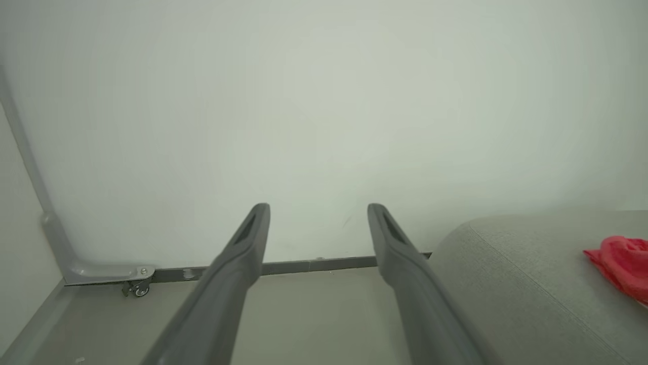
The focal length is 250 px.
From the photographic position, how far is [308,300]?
73.5 centimetres

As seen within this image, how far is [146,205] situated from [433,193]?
2.740 ft

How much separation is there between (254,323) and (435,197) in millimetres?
664

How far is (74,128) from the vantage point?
20.42 inches

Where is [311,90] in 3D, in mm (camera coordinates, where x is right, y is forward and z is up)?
(-30, 584, 246)

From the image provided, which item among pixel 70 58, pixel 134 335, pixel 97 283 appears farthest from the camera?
pixel 97 283

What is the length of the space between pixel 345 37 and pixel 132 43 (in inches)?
17.54

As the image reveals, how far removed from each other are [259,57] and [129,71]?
0.275 meters

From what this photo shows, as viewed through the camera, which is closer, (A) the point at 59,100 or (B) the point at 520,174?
(A) the point at 59,100

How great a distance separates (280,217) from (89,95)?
51.9 centimetres

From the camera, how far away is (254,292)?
73.9cm

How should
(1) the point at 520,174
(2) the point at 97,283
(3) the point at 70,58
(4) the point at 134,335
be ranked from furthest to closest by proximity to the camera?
(1) the point at 520,174 → (2) the point at 97,283 → (4) the point at 134,335 → (3) the point at 70,58

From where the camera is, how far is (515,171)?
810 millimetres

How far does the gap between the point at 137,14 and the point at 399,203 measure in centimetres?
79.3

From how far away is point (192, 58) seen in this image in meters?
0.510

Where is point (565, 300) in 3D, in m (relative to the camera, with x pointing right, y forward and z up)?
(0.378, 0.361, -0.167)

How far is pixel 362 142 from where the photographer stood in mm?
668

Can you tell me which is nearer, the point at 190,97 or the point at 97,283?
the point at 190,97

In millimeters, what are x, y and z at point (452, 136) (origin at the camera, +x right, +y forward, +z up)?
(375, 707, 167)

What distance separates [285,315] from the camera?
26.90 inches

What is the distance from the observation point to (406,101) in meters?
0.633

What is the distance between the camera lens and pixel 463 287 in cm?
51.0

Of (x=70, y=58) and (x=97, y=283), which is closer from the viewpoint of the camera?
(x=70, y=58)
